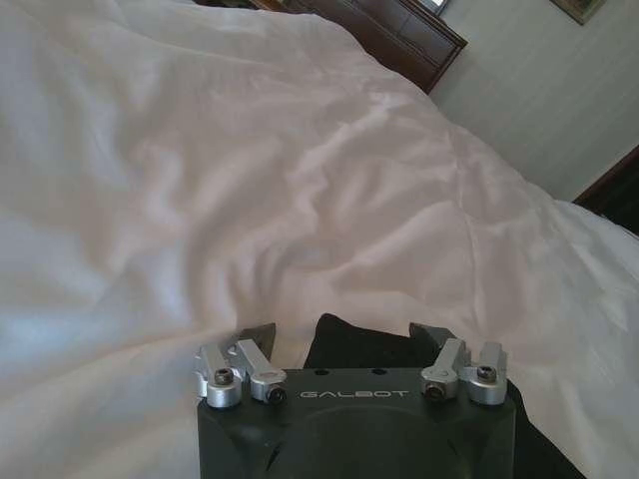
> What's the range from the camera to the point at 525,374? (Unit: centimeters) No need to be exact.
I'd say 31 cm.
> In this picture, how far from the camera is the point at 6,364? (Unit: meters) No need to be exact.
That's 0.14 m.
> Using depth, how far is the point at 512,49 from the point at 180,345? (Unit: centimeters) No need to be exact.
They're about 333 cm apart.
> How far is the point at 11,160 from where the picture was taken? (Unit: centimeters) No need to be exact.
Close to 18 cm.
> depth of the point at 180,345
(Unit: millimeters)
I'd estimate 166 mm.
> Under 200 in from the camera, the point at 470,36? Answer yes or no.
Yes
